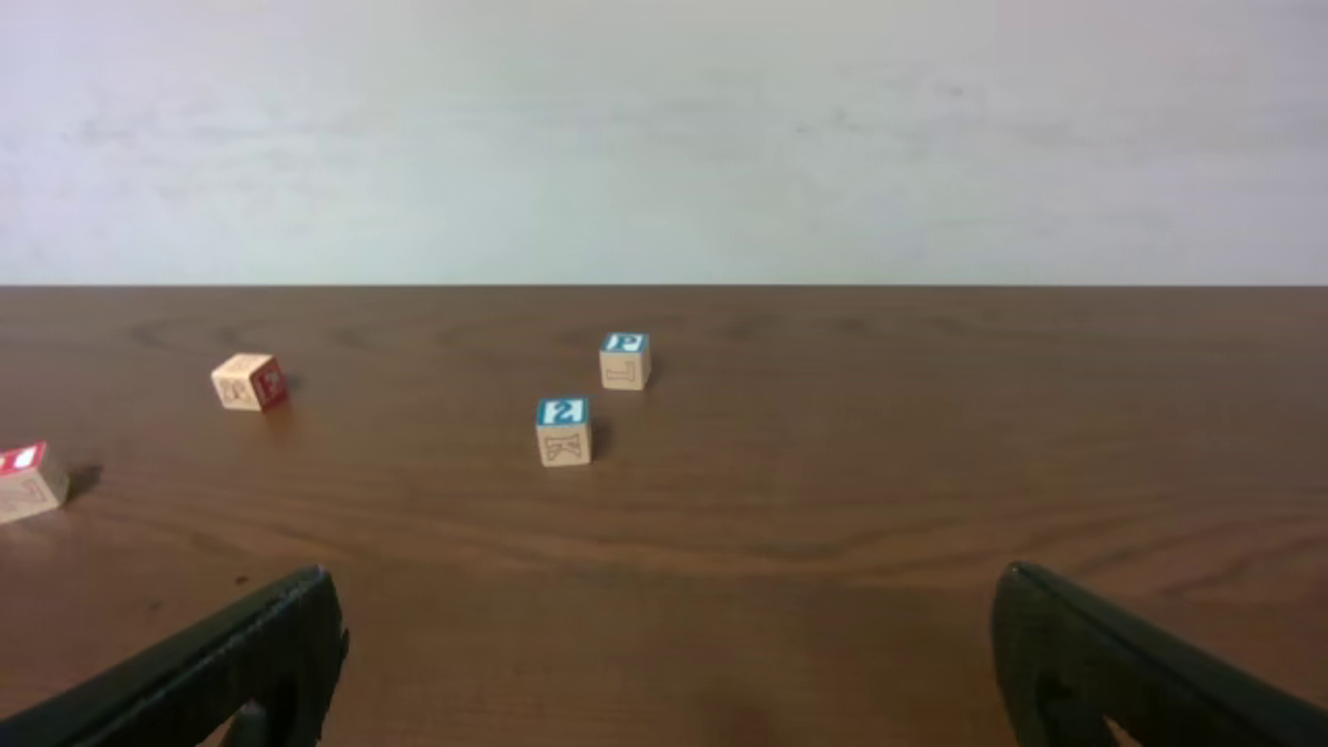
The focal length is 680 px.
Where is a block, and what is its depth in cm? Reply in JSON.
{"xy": [565, 413], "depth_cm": 40.2}
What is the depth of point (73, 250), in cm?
73.4
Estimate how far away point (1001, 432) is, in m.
0.418
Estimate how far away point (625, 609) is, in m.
0.315
